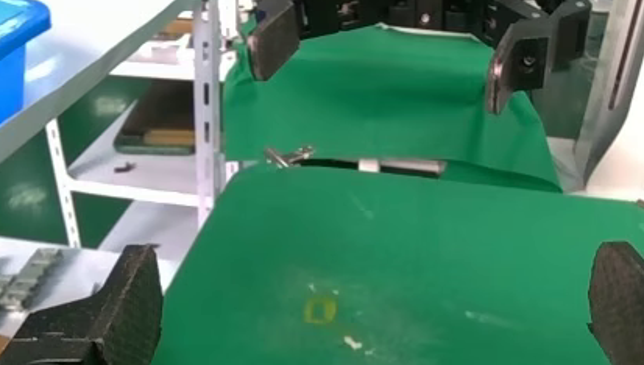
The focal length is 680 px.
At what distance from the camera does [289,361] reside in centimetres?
61.8

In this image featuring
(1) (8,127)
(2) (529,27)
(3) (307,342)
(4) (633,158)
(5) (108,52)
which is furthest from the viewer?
(4) (633,158)

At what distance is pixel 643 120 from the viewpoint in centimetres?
180.2

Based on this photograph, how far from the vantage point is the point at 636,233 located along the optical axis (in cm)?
81.5

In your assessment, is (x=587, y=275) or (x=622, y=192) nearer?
(x=587, y=275)

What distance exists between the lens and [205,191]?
0.88m

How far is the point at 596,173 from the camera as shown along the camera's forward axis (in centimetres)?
188.7

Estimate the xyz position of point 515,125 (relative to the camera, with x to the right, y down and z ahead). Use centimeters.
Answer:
(36.9, -10.7, 129.9)

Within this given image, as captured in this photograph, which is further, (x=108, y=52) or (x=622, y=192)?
(x=622, y=192)

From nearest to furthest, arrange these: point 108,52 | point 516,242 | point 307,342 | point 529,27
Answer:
point 529,27, point 108,52, point 307,342, point 516,242

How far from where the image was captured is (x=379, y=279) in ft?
2.36

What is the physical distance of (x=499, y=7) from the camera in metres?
0.30

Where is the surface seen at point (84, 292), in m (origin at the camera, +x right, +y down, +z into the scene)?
(-0.299, 0.140, 0.852)

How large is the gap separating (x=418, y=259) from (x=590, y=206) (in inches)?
10.51

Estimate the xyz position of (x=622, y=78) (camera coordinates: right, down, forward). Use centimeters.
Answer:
(77.9, -26.7, 176.1)

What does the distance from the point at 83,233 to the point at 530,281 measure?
148.7 centimetres

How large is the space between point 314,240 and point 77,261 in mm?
351

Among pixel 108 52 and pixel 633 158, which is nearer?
pixel 108 52

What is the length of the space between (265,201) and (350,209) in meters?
0.10

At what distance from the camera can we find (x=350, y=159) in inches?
55.44

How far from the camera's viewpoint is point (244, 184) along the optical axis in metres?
0.87

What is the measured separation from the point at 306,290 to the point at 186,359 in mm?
146

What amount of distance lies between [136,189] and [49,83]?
4.021ft
